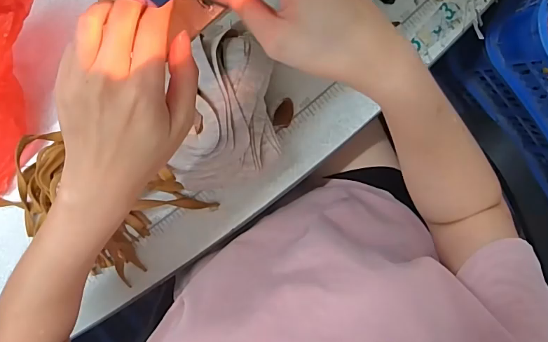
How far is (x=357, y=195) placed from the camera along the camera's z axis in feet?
1.63

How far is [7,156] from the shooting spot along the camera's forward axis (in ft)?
1.38

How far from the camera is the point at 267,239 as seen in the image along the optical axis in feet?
1.44

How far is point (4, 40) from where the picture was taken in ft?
1.01

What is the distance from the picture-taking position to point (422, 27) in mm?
435

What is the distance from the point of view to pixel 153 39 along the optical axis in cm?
22.1

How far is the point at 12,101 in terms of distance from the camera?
1.307ft

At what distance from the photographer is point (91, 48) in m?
0.21
